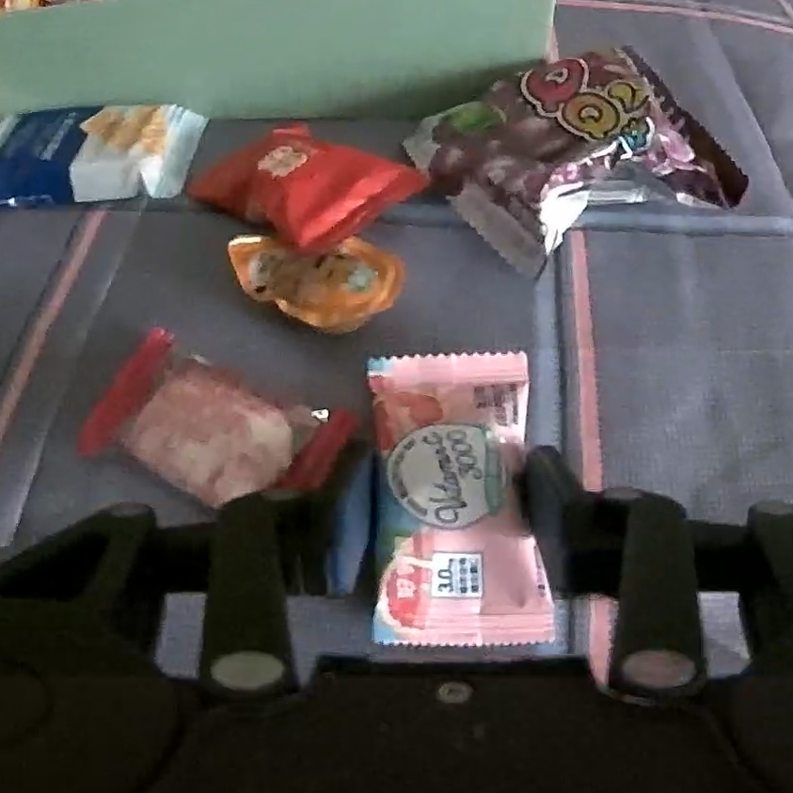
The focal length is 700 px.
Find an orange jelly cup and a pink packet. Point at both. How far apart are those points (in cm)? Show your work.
Orange jelly cup: pixel (321, 278), depth ≈ 18.8 cm
Pink packet: pixel (452, 495), depth ≈ 13.1 cm
Gap in the image plane ≈ 5.6 cm
Depth gap = 18.8 - 13.1 = 5.7 cm
Total distance = sqrt(gap in the image plane^2 + depth gap^2) = sqrt(5.6^2 + 5.7^2) = 8.0 cm
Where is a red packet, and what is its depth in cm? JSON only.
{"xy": [311, 184], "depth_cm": 21.0}
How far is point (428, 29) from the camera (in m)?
0.236
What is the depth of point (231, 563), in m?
0.073
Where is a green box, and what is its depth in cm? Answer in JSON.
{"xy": [198, 53], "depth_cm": 23.8}
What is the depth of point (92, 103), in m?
0.250
